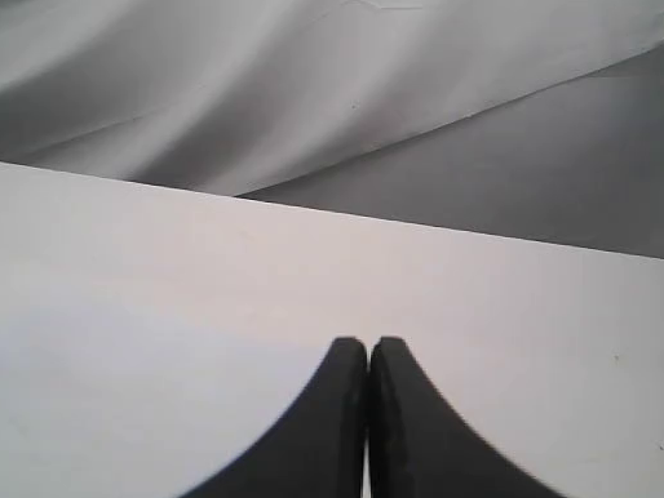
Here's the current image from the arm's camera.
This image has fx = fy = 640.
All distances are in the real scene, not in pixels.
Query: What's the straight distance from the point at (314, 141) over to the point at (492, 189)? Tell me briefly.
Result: About 0.303 m.
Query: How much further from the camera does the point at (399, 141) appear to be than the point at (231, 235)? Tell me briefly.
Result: by 0.263 m
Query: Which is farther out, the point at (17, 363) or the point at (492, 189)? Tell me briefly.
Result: The point at (492, 189), by depth.
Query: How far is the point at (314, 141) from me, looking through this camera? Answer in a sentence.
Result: Its depth is about 1.063 m.
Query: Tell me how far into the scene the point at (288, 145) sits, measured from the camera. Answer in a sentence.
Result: Its depth is about 1.095 m.
